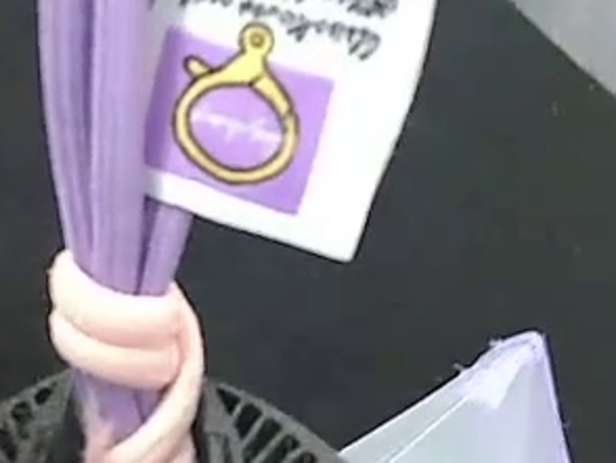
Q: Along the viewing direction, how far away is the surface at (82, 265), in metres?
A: about 0.101 m
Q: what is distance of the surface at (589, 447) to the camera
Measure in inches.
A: about 14.4 in
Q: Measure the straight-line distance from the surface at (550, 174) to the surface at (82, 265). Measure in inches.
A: about 13.9 in
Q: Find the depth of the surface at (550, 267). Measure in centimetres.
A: about 40.2 cm
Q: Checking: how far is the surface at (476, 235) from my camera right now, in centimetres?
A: about 39.5 cm
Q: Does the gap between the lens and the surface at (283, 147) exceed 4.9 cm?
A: yes
